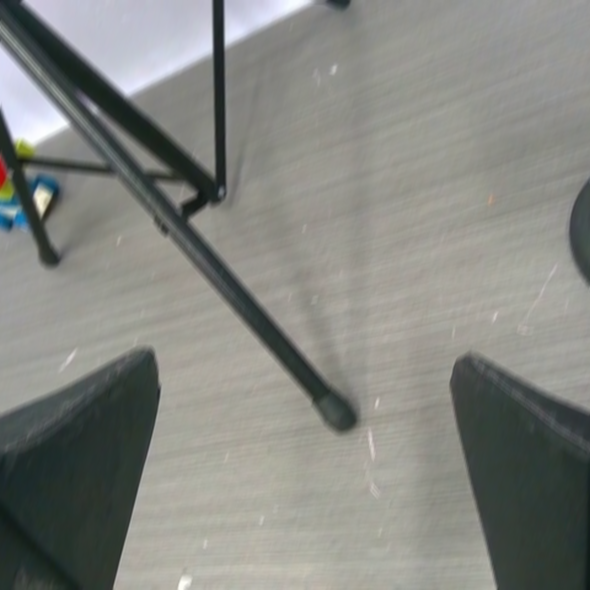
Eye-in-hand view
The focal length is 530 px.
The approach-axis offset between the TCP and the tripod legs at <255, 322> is 10.3 cm.
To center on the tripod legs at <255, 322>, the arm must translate left.
